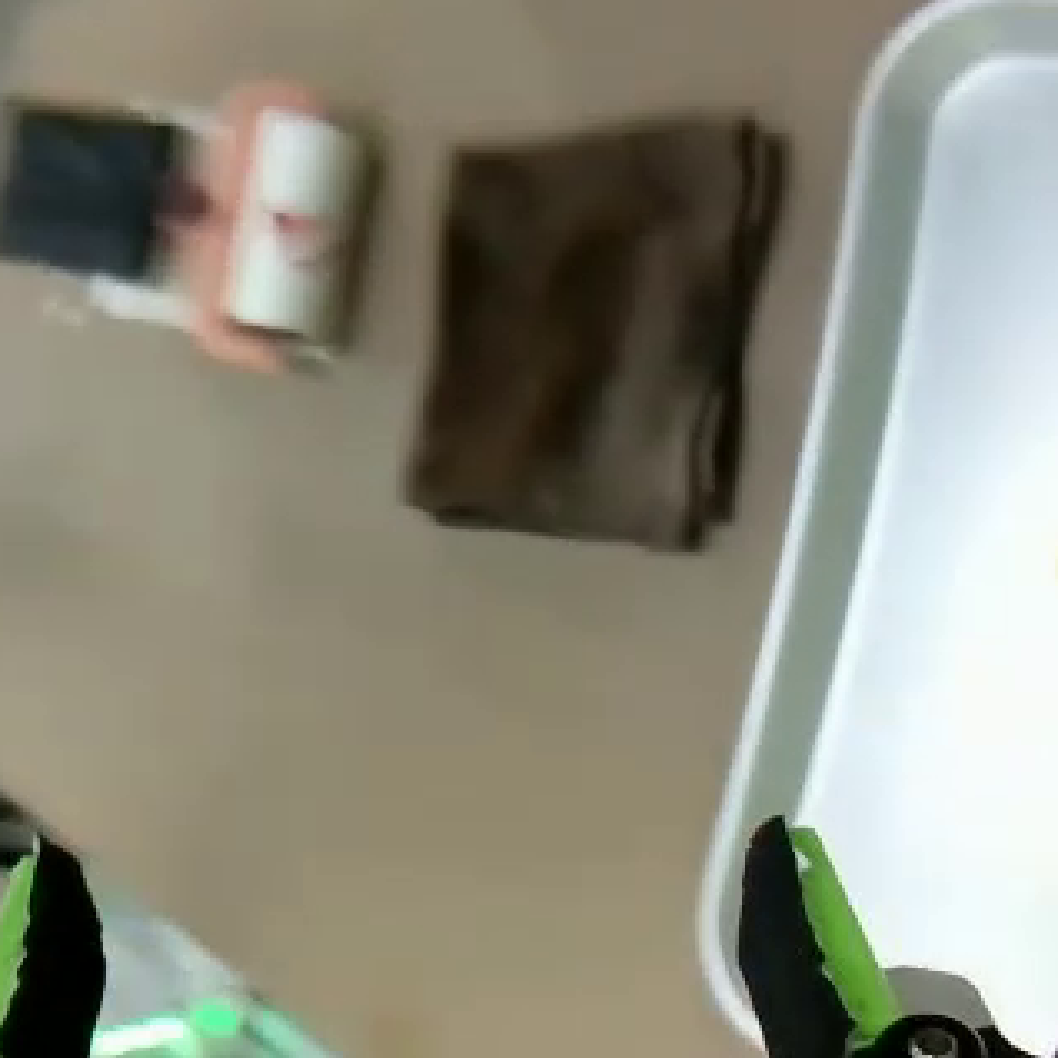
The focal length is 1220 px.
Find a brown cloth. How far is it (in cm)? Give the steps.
Position in the image: (603, 254)
Edges: (565, 537), (625, 129)
Size in the image = √((625 - 565)² + (537 - 129)²) = 412 px
Physical size ≈ 16.3 cm
Depth = focal length × physical size / size in the image = 1220 × 16.3 / 412 = 48.3 cm
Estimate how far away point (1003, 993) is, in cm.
32.6
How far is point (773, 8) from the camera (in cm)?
42.7
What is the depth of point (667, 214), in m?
0.437
